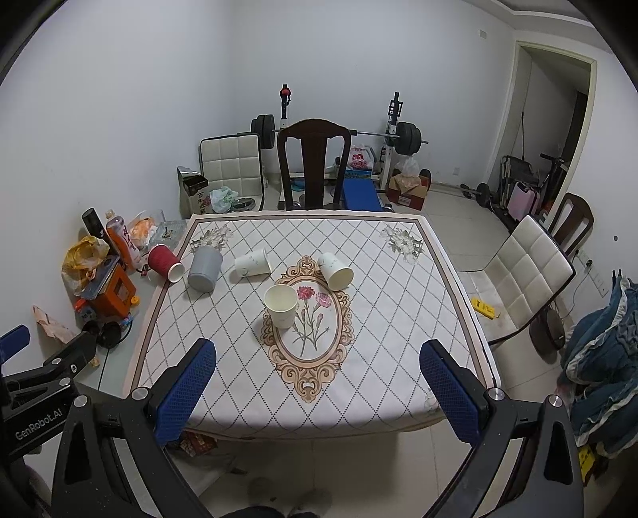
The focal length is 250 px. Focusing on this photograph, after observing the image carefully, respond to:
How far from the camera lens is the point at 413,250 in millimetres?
754

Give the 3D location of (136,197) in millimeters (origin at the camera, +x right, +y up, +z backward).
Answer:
(-735, 297, -767)

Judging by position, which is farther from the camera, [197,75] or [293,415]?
[197,75]

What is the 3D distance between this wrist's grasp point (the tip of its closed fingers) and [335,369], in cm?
39.9

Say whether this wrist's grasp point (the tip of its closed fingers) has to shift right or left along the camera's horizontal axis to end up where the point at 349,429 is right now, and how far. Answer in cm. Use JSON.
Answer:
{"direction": "right", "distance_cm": 6.3}

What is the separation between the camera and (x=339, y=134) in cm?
122.7

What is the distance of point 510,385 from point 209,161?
238.2 cm

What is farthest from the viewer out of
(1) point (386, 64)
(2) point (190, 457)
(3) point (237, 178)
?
(1) point (386, 64)

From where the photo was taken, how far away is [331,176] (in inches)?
85.16

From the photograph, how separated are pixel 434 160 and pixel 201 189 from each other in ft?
7.98

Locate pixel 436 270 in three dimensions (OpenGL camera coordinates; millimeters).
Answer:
(366, 0, -697)

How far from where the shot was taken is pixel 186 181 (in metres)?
1.12

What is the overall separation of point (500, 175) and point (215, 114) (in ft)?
10.42

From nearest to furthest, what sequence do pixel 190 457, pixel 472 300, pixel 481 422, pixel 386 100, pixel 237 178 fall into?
pixel 481 422
pixel 190 457
pixel 472 300
pixel 237 178
pixel 386 100

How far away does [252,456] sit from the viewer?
0.84 meters

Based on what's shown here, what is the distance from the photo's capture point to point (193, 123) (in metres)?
1.13

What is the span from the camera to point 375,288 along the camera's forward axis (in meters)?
0.64

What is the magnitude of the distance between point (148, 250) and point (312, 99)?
6.297 ft

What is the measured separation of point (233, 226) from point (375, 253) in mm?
483

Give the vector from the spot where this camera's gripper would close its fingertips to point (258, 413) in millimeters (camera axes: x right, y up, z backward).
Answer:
(-117, -244, -283)

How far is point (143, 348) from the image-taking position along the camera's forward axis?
479mm

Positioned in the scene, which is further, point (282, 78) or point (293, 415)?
point (282, 78)

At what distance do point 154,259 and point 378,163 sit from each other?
227.6 cm

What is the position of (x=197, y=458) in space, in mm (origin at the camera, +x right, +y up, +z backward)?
(-367, -574, -519)

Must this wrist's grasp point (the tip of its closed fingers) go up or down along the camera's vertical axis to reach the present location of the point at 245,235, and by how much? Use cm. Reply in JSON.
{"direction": "up", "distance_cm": 15.1}

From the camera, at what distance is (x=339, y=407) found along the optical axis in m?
0.43

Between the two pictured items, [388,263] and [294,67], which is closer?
[388,263]
